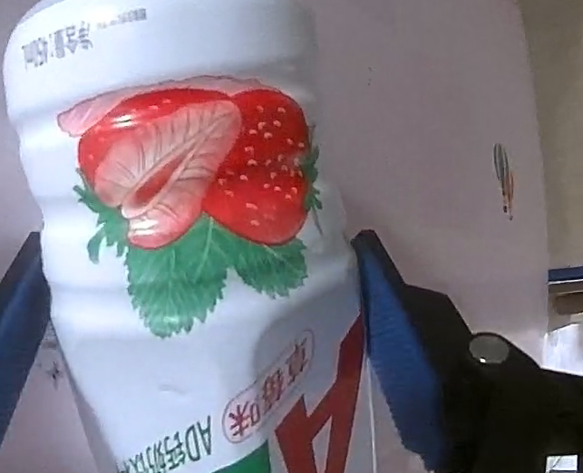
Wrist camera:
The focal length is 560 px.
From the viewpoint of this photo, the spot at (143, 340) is 8.9 cm away.
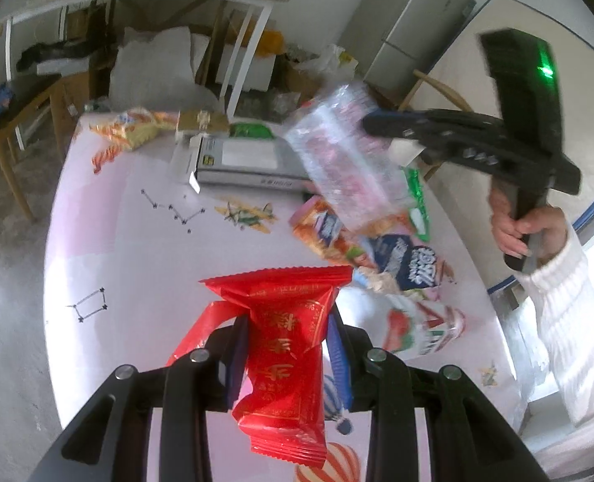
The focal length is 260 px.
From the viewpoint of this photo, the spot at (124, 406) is 4.6 cm away.
